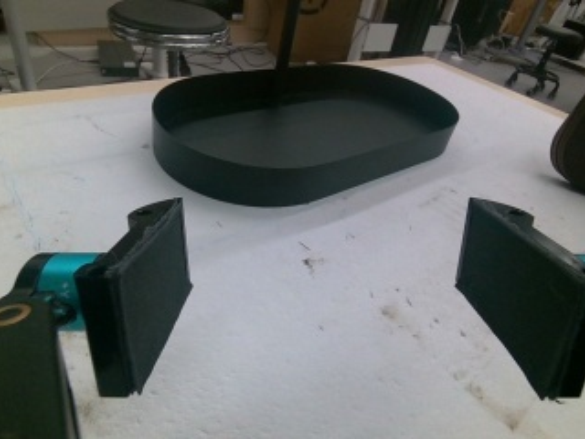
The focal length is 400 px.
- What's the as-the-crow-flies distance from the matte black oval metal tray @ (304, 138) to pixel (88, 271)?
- About 29.0 cm
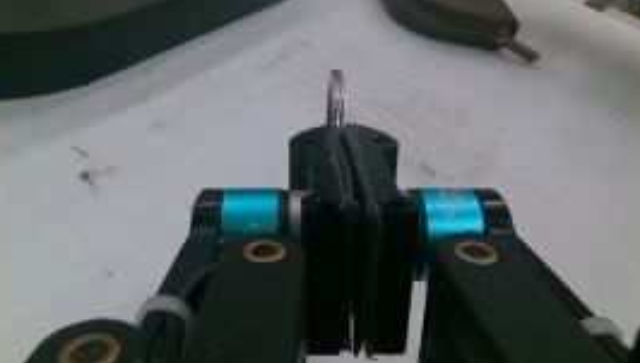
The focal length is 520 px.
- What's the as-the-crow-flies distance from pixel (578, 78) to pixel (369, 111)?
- About 20.3 cm
